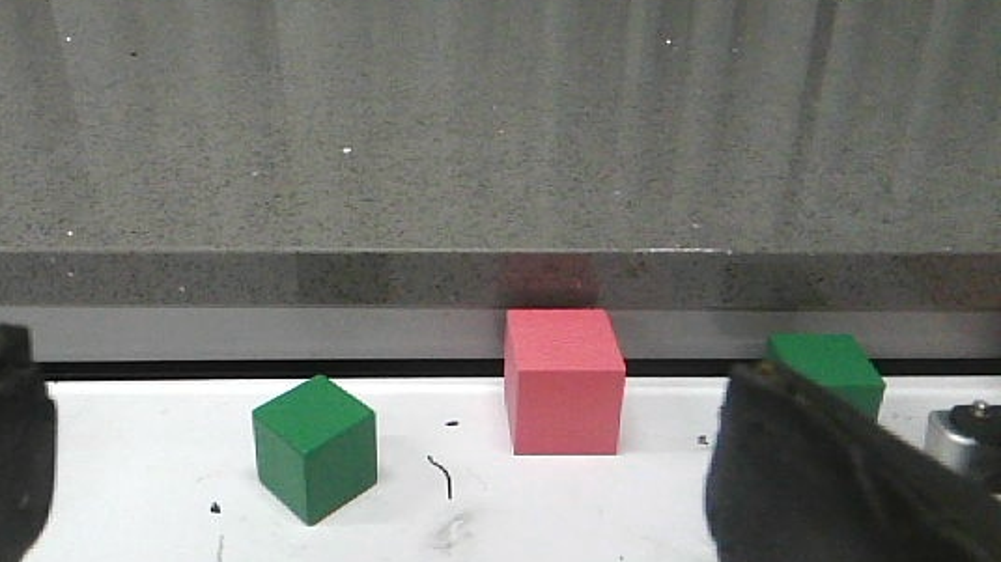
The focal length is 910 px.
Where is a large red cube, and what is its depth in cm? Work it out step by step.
Location: (563, 361)
Opposite edges: (564, 310), (564, 452)
Span in pixels = 452 - 310 = 142 px
Physical span ≈ 8.0 cm
Depth = focal length · physical span / span in pixels = 910 · 8.0 / 142 = 51.3 cm
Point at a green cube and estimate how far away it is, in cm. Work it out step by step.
Location: (314, 432)
Opposite edges: (261, 481), (371, 410)
Span in pixels = √((371 - 261)² + (481 - 410)²) = 131 px
Physical span ≈ 7.4 cm
Depth = focal length · physical span / span in pixels = 910 · 7.4 / 131 = 51.4 cm
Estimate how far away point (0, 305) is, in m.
0.569
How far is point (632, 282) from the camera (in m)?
0.554
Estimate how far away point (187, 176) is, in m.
0.640
